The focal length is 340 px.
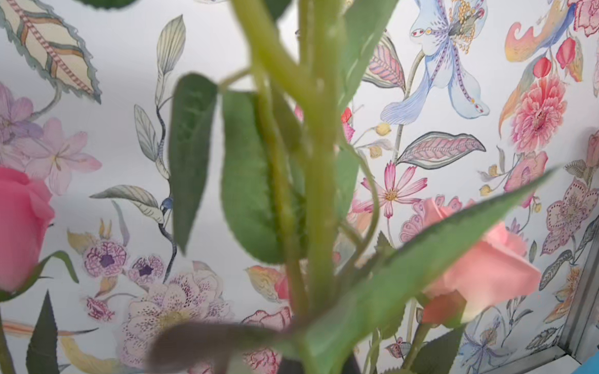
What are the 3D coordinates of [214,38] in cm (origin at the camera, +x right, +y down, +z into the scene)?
(-7.9, -13.1, 31.6)

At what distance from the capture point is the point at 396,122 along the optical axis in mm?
426

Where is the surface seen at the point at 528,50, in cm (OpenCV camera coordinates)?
(34.0, -18.9, 47.2)

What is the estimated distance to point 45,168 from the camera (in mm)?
308

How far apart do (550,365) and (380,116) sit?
2.194 ft

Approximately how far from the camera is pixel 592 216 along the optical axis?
27.14 inches

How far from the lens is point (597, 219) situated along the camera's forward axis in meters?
0.700

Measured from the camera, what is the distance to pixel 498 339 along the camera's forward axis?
690 millimetres

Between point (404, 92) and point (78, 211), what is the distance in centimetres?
36.6

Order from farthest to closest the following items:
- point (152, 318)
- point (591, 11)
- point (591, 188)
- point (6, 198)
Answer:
point (591, 188) → point (591, 11) → point (152, 318) → point (6, 198)

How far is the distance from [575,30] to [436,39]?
28.1 cm

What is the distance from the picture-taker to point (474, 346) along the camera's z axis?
66.3 centimetres

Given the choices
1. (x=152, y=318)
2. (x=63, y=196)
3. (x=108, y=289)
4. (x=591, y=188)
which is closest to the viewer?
(x=63, y=196)

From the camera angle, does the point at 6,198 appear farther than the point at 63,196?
No

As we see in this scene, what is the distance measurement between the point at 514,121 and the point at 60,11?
1.889ft

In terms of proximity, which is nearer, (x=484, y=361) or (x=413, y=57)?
(x=413, y=57)

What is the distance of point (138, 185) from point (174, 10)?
0.508 ft

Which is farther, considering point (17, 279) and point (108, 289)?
point (108, 289)

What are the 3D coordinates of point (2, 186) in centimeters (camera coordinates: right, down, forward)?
(-11.8, -0.1, 14.6)

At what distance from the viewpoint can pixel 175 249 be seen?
376mm

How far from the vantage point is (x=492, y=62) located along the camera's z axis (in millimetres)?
454

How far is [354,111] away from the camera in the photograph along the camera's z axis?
0.399 m

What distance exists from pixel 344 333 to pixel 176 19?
30.4 centimetres
